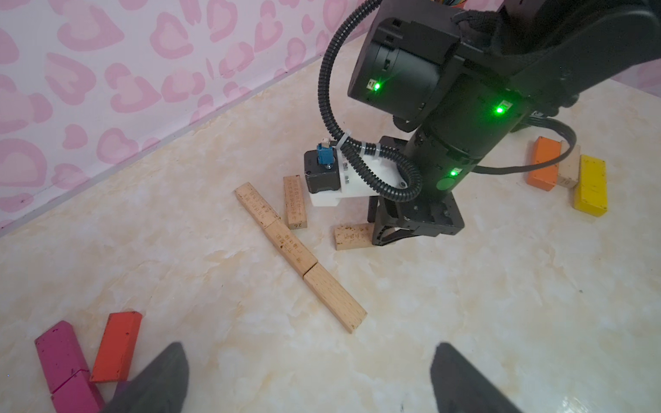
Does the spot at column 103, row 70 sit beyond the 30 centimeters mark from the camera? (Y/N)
Y

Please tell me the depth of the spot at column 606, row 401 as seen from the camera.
In this image, the depth of the spot at column 606, row 401 is roughly 29.4 centimeters.

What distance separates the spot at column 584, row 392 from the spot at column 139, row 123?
The Euclidean distance from the spot at column 584, row 392 to the spot at column 139, row 123 measures 63.6 centimeters.

